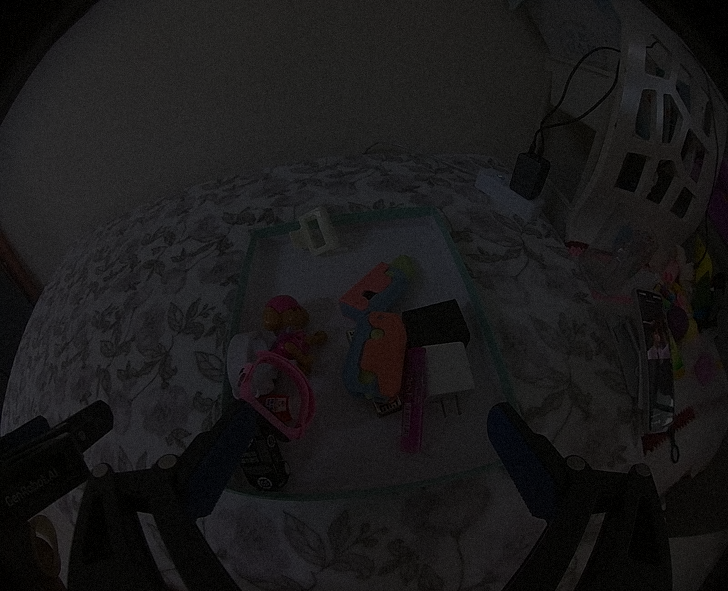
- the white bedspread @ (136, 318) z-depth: 294mm
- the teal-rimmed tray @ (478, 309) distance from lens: 244mm
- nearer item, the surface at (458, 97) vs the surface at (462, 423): the surface at (462, 423)
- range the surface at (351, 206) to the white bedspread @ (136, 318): 354mm
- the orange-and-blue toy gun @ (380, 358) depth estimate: 207mm
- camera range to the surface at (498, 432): 94mm
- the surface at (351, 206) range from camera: 383mm
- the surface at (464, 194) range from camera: 394mm
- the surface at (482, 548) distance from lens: 149mm
